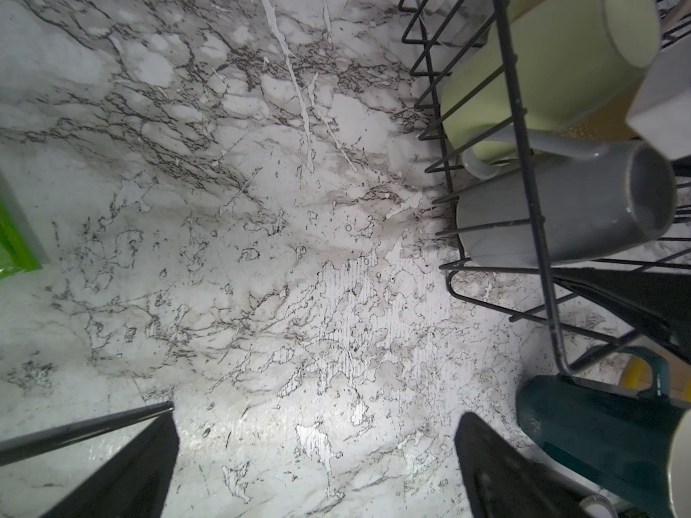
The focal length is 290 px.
Report the distance the dark teal mug lies ahead of the fingertips along the gripper's heading. Use a full sentence.
=> Projected onto the approach axis, the distance from the fingertips to the dark teal mug comes to 7.1cm.
how far should the hand go to the side and up or down to be in front of the dark teal mug
Use a full sentence.
=> Depth aside, aligning with the dark teal mug needs a move of 23.8cm right and 11.4cm down.
